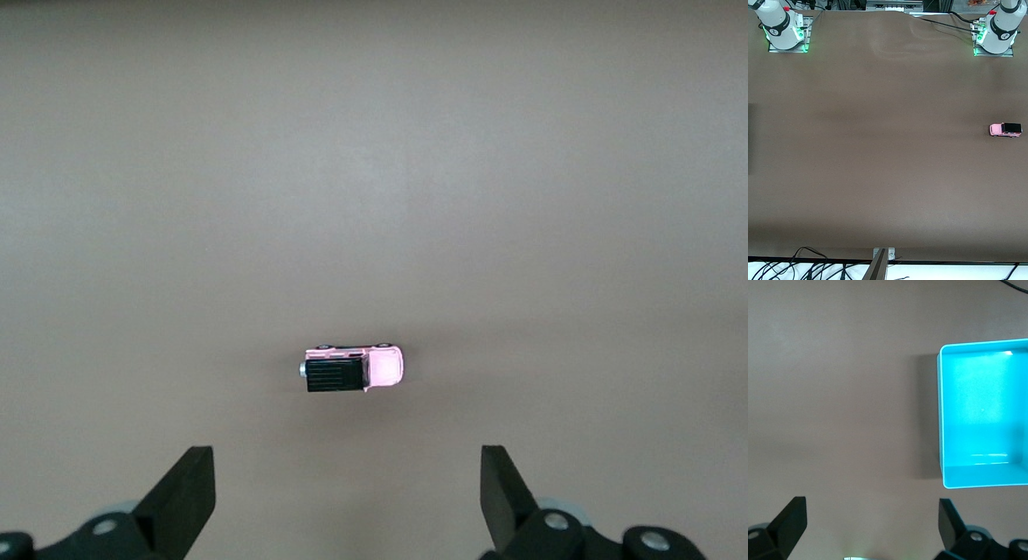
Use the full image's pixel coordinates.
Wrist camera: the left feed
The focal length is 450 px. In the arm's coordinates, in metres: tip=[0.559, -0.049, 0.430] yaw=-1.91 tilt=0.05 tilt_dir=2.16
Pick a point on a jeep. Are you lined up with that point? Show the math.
Jeep: pixel (350, 368)
Where the gripper would land: (380, 289)
Offset right in the picture ≈ -0.038 m
Offset up in the picture ≈ -0.091 m
Picture right, in the arm's axes = (cos(yaw), sin(yaw)) = (cos(-1.91), sin(-1.91)) = (-0.333, -0.943)
Picture up, in the arm's axes = (-sin(yaw), cos(yaw)) = (0.943, -0.333)
Move = offset right · picture right + offset up · picture up = -0.038 · (-0.333, -0.943) + (-0.091) · (0.943, -0.333) = (-0.073, 0.066) m
Goal = tip + move = (0.559, -0.049) + (-0.073, 0.066) = (0.486, 0.017) m
Distance to move = √((-0.073)² + 0.066²) = 0.098 m
Lined up (within 0.02 m)? 0.098 ≥ 0.02, so no
